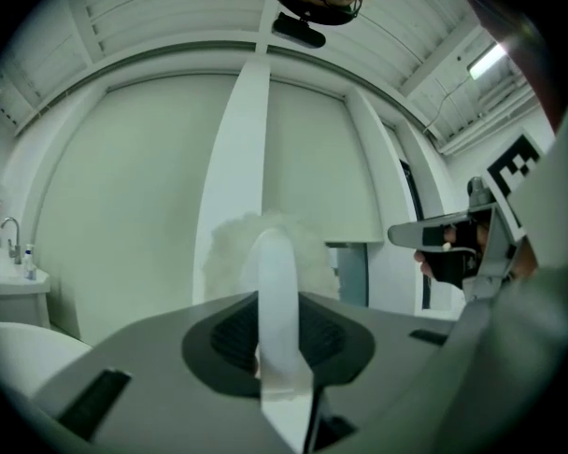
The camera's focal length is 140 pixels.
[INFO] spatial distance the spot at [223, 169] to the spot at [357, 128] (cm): 113.4
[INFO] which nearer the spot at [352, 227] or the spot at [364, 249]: spot at [352, 227]
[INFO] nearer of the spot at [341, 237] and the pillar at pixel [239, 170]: pillar at pixel [239, 170]
